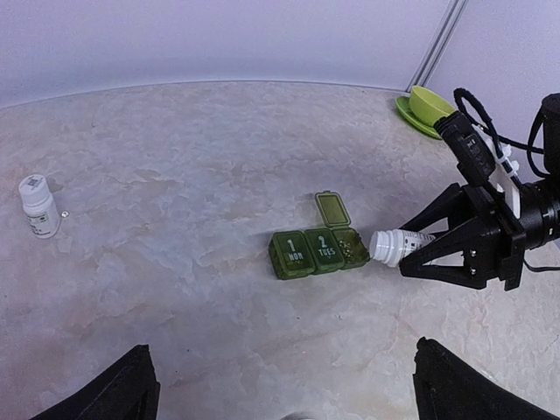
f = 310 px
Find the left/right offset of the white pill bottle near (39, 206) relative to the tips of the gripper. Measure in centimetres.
left: 19.4

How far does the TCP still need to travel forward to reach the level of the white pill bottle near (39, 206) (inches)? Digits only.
4.6

